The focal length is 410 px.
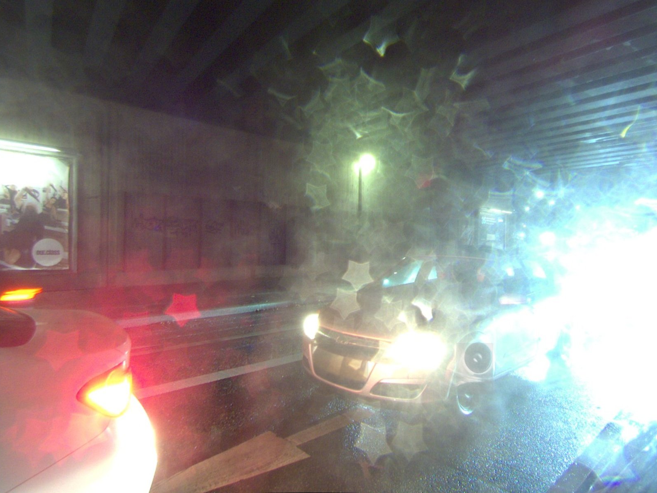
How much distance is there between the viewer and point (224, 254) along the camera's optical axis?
1240cm

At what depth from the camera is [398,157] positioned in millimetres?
19048

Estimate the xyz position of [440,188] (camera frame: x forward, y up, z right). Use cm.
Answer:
(2110, 283, 571)

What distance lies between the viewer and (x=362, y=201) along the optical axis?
16.7m

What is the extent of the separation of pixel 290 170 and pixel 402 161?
25.5 feet

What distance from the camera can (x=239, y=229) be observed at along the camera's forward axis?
12.8 metres

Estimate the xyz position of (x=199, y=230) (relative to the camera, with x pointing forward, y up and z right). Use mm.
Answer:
(11782, 452, -3775)

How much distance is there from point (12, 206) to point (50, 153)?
140cm

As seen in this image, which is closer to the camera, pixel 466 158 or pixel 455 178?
pixel 466 158

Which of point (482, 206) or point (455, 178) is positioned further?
point (482, 206)

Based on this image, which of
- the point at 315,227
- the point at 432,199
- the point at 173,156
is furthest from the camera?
the point at 432,199

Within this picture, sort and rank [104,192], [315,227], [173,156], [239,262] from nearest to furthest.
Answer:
1. [104,192]
2. [173,156]
3. [239,262]
4. [315,227]

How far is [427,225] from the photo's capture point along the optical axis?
20.3 meters

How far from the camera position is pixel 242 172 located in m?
12.8

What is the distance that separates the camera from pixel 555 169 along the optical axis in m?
22.2

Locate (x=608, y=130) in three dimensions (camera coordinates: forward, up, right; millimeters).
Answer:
(14875, 3943, 9935)

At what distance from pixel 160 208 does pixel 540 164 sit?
723 inches

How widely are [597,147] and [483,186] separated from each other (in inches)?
305

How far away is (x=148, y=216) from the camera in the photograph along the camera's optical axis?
10748 millimetres

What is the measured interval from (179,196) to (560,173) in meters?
20.9

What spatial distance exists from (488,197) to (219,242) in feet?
59.8

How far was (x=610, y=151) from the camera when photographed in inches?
692

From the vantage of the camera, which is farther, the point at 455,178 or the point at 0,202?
the point at 455,178
